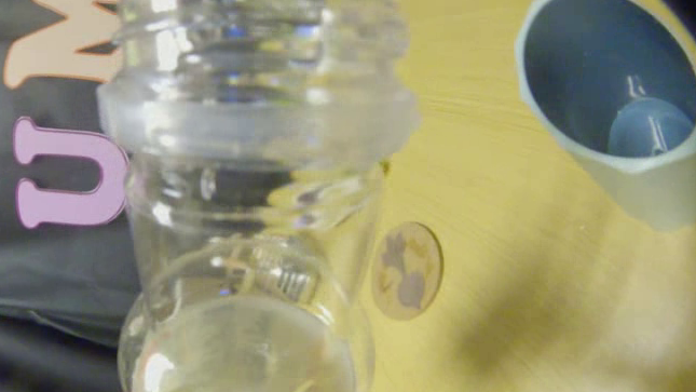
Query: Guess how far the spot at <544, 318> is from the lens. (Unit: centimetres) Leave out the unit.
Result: 18.1
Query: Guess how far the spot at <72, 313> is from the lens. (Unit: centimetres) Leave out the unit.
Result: 67.2
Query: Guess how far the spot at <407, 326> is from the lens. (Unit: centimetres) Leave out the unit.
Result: 28.2
